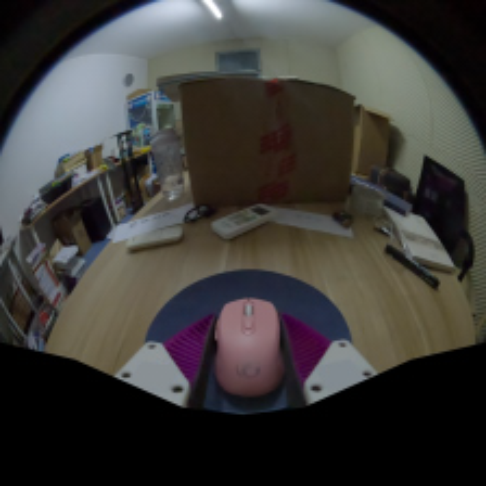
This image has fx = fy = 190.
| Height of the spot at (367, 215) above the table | 0.0 cm |
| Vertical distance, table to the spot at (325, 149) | 14.6 cm |
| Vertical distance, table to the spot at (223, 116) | 21.8 cm |
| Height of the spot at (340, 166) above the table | 10.5 cm |
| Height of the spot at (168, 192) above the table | 2.4 cm |
